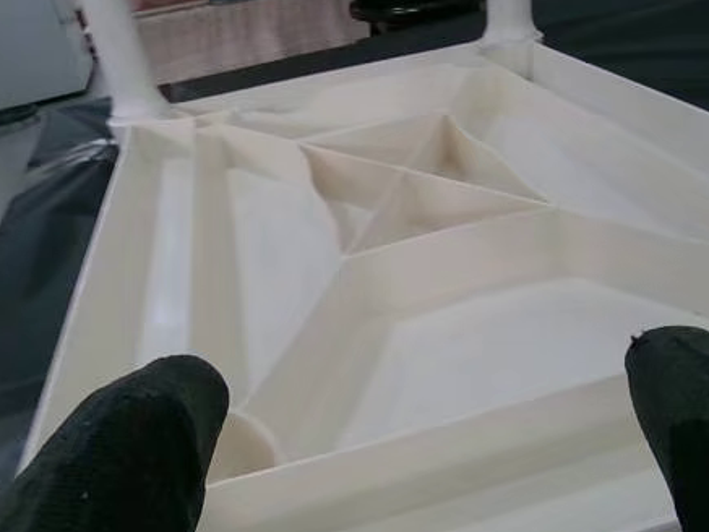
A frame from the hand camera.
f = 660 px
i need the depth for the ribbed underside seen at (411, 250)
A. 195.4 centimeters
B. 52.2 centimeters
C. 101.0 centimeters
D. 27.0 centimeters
D
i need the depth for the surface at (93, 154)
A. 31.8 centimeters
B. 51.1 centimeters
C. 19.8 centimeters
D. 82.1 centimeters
B
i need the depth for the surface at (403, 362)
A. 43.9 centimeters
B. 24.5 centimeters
B
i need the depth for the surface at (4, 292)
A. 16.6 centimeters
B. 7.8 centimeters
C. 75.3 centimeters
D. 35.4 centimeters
D
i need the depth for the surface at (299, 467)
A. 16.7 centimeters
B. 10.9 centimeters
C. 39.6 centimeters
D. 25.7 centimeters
A
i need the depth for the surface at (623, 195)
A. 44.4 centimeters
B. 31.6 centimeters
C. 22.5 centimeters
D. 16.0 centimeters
B
